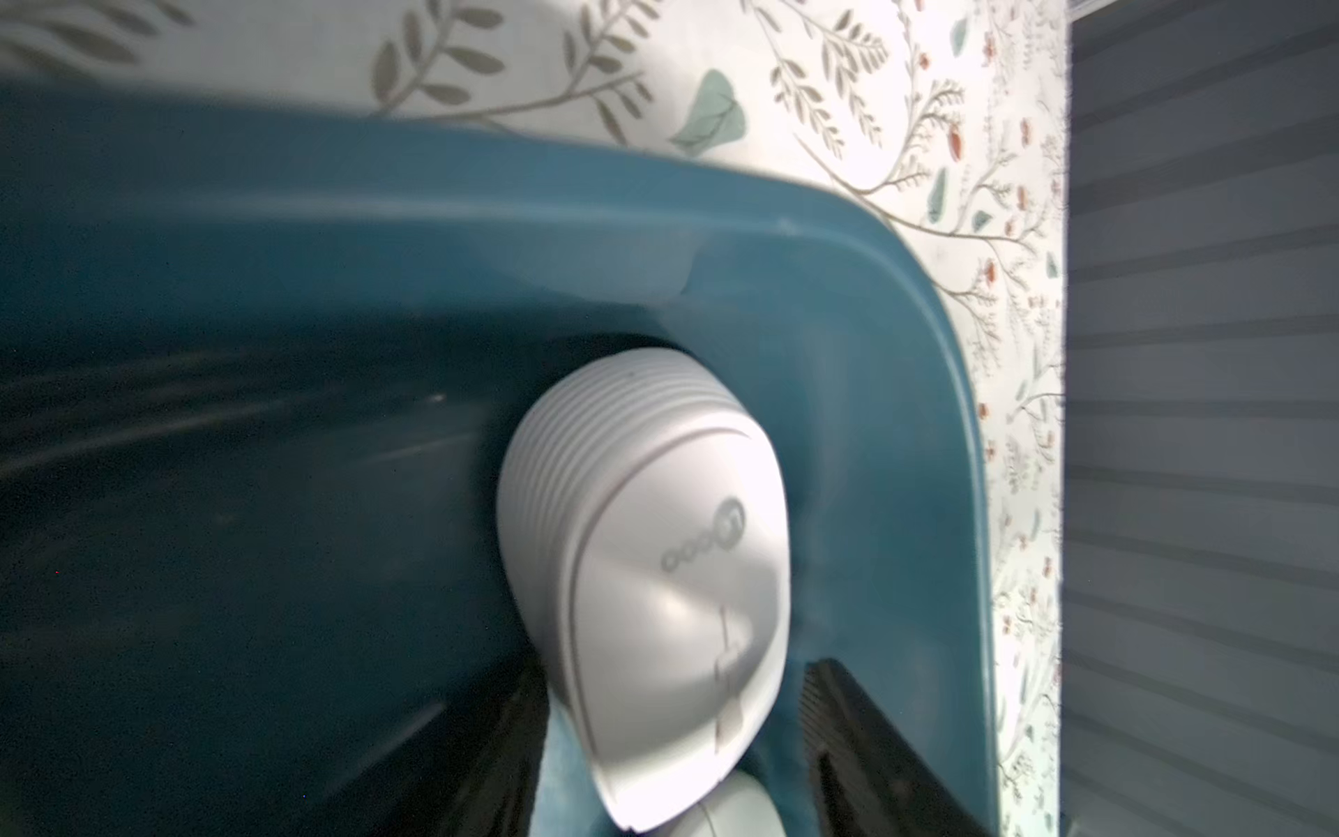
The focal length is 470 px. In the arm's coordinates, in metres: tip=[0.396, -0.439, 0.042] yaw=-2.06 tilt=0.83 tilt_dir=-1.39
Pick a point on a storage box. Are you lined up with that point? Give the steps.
Storage box: pixel (905, 363)
Where the gripper would land, going straight down: (666, 682)
Offset right in the picture ~ 0.026 m
Offset up in the picture ~ 0.059 m
Picture right, in the arm's axes = (cos(yaw), sin(yaw)) = (cos(-2.06), sin(-2.06)) = (-0.470, -0.883)
Picture up, in the arm's axes = (-sin(yaw), cos(yaw)) = (0.883, -0.470)
Move = offset right * picture right + offset up * picture up = 0.026 * (-0.470, -0.883) + 0.059 * (0.883, -0.470) = (0.040, -0.051) m
New position = tip + move = (0.396, -0.439) + (0.040, -0.051) = (0.436, -0.490) m
Distance to move = sqrt(0.040**2 + (-0.051)**2) = 0.065 m
Lined up (within 0.02 m)? 0.065 >= 0.02, so no
